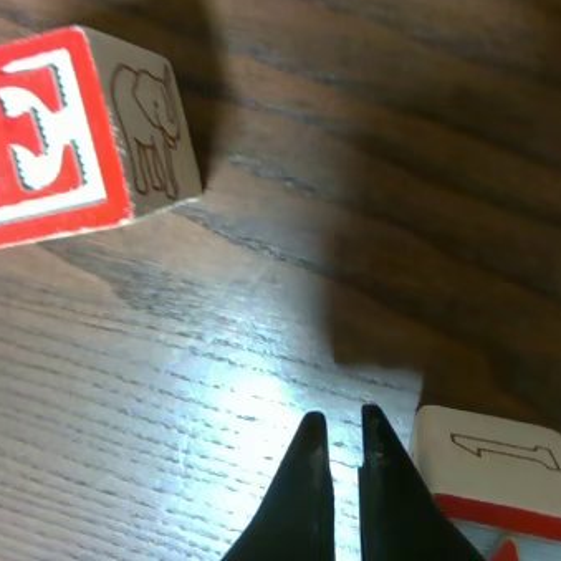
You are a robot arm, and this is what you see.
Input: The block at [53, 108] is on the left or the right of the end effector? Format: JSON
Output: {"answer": "left"}
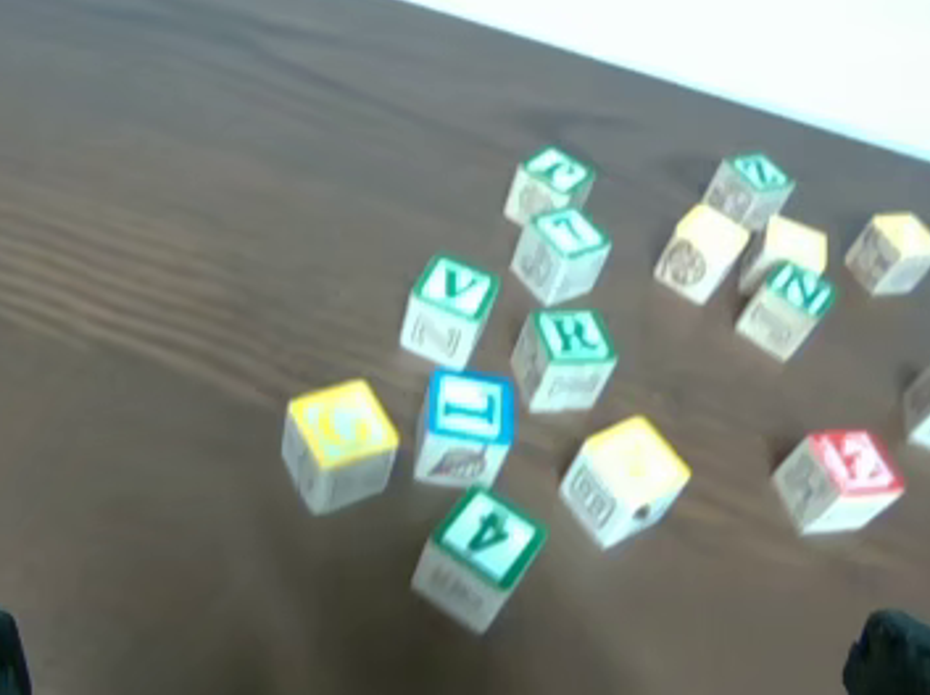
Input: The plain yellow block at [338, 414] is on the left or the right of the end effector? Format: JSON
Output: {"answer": "left"}
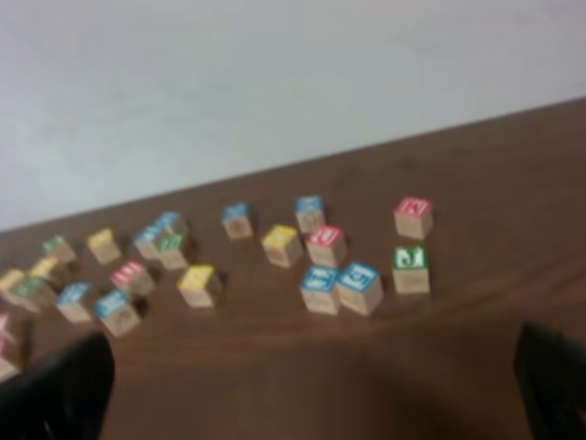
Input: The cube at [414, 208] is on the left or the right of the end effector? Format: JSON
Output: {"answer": "right"}
